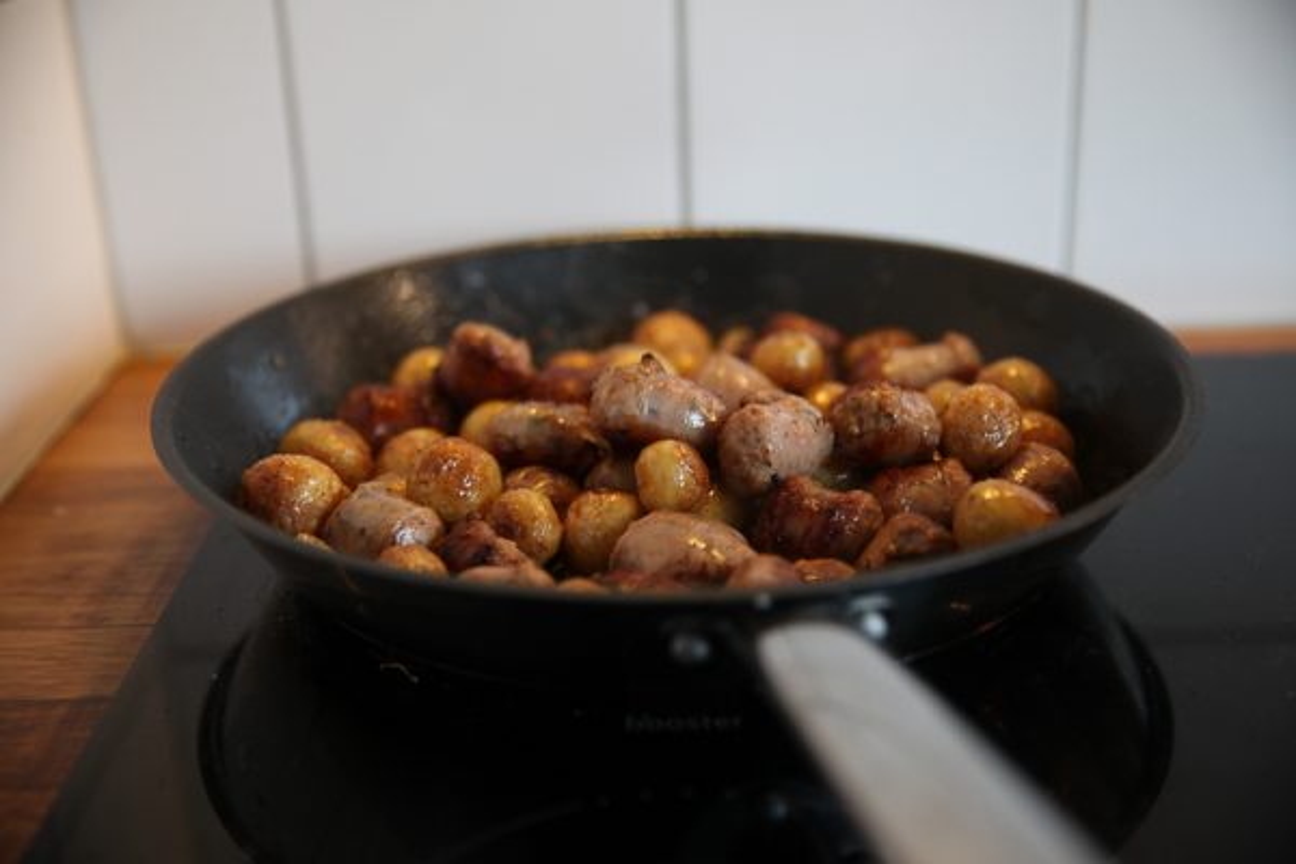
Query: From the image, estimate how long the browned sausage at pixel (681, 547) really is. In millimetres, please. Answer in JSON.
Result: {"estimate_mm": 38}
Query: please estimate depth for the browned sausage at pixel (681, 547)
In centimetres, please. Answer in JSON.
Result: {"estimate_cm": 59.2}
